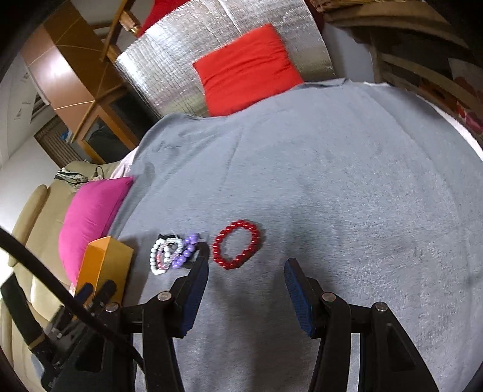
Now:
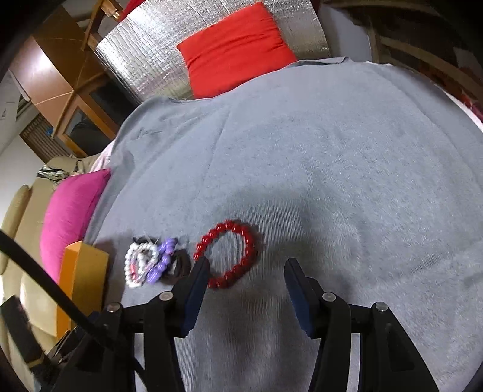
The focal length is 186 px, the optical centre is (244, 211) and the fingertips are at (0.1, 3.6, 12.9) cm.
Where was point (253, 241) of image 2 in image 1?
[258, 234]
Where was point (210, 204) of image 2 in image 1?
[226, 209]
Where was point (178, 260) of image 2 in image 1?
[200, 250]
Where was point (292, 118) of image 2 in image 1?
[293, 141]
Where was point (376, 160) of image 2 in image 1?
[355, 175]
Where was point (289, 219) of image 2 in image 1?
[284, 218]
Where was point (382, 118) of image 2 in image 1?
[366, 139]
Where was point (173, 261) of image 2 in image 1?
[195, 250]
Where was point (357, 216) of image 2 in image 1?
[335, 217]
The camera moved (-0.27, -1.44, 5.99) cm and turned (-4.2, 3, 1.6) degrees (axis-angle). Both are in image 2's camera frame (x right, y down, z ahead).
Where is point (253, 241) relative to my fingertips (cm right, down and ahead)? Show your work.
Same point in image 1: (258, 234)
Lens distortion: small
Without the rotation = (258, 234) rotated by (4.2, -3, -1.6) degrees = (249, 220)
Disparity in y = 220 - 241 = -21 px
Pixels from centre = 220 - 211 = 9 px
Depth = (focal length · move down - pixels from centre · move ahead) / disparity = (186 · (-1.44) - 9 · 5.99) / (-21) = (-267.84 - 53.91) / (-21) = -321.75 / (-21) = 15.3 cm
Right of the camera = (x - centre x) · depth / focal length = (253 - 244) · 15.3 / 186 = 0.7 cm
Down from the camera = (y - centre y) · depth / focal length = (241 - 211) · 15.3 / 186 = 2.5 cm
Offset = (right, down, depth) - fingertips = (0.7, 2.5, 15.3) - (0.1, 3.6, 12.9) = (0.6, -1.1, 2.4) cm
Would the fingertips close on that exact spot? no
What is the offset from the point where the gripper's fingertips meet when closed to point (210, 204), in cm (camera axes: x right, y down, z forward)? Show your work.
Same point in image 1: (226, 209)
Lens distortion: small
Without the rotation = (226, 209) rotated by (4.2, -3, -1.6) degrees = (216, 196)
Disparity in y = 196 - 204 = -8 px, too small to triangulate
Depth ≈ 20.6 cm
Right of the camera ≈ -3.9 cm
Down from the camera ≈ -0.7 cm
Offset = (right, down, depth) - fingertips = (-3.9, -0.7, 20.6) - (0.1, 3.6, 12.9) = (-4.0, -4.3, 7.7) cm
Would the fingertips close on that exact spot? no
